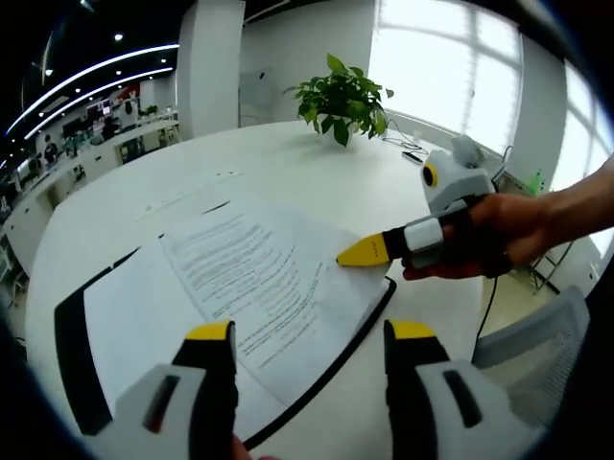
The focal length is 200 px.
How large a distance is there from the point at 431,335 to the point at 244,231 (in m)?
0.272

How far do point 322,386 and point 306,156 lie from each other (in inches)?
23.82

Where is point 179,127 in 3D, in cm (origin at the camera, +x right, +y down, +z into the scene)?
(-188.8, -149.1, 222.6)

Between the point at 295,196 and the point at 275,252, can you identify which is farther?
the point at 295,196

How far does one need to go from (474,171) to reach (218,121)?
2.990 meters

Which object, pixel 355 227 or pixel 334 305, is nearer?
pixel 334 305

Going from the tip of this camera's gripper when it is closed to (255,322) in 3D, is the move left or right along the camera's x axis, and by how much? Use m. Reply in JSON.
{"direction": "left", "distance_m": 0.057}

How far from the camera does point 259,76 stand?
2.458 meters

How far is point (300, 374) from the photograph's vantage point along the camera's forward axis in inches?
5.70

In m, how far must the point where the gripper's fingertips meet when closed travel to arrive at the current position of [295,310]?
0.088

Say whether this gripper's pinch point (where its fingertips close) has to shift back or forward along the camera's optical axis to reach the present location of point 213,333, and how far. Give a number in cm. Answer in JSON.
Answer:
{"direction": "back", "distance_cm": 3.4}

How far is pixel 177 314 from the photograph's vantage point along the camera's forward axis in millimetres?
174

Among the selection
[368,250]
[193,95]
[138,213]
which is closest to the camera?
[368,250]

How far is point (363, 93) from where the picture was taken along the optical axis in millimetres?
607

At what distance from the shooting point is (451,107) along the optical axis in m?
1.423

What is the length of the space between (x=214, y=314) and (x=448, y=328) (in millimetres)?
279

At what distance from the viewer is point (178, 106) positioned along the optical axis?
6.595 feet

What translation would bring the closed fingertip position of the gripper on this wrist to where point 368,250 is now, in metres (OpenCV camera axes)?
(0.050, -0.040, 0.061)

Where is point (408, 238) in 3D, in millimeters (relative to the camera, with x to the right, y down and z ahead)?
(83, 7, 156)

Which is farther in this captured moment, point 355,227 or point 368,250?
point 355,227

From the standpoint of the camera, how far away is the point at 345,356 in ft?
0.561

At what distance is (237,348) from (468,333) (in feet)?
0.918

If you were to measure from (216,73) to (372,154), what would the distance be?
8.360 feet

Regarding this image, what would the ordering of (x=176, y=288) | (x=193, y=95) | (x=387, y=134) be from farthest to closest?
(x=193, y=95), (x=387, y=134), (x=176, y=288)

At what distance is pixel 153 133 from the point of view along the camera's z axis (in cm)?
312.8

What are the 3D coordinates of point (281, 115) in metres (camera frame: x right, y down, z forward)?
(-0.417, -1.712, 2.656)

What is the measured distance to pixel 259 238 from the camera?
0.930 feet
